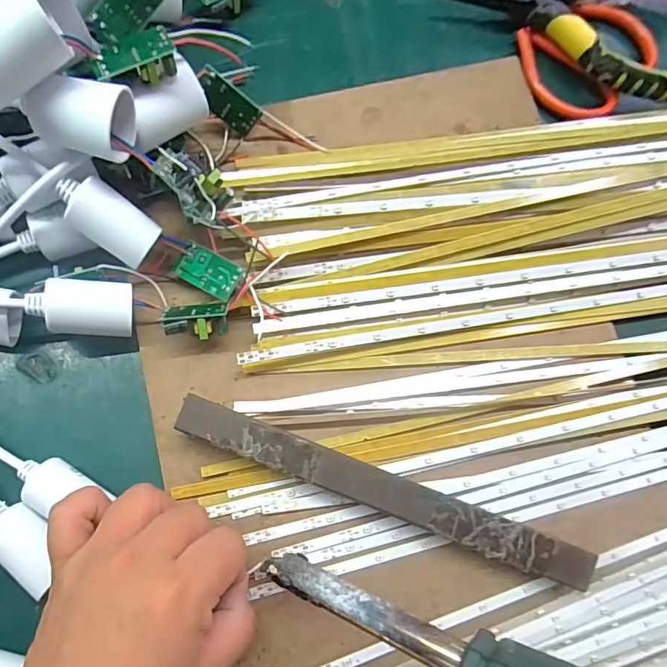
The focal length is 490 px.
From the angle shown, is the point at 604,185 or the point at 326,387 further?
the point at 604,185

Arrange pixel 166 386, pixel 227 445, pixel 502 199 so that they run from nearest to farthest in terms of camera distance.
pixel 227 445, pixel 166 386, pixel 502 199

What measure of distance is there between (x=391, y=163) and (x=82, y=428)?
227mm

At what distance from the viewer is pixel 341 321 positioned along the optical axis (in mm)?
278

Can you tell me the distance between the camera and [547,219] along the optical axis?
0.981 feet

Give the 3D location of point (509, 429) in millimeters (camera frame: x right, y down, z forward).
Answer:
(93, 54, 272)

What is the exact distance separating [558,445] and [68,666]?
0.258 m

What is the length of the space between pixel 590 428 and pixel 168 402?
0.228 meters

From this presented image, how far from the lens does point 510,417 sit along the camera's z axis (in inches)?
10.80

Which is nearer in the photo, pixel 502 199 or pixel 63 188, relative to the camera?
pixel 63 188

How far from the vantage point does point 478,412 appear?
0.274m

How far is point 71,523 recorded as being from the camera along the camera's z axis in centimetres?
18.6

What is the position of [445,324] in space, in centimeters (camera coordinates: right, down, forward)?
(6.0, -0.2, 28.5)

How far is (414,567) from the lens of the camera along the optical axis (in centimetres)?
24.5

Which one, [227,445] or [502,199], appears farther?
[502,199]

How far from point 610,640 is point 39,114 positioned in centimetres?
36.9

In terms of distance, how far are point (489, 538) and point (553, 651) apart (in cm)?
6.5

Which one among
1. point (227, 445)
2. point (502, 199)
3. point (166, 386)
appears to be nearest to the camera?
point (227, 445)

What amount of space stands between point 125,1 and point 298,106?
10.6cm

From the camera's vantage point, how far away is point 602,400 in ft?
0.925

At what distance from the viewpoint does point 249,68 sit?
327mm

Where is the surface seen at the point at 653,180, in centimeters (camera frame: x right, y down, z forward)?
(17.1, -7.9, 31.0)

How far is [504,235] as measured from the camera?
0.295m
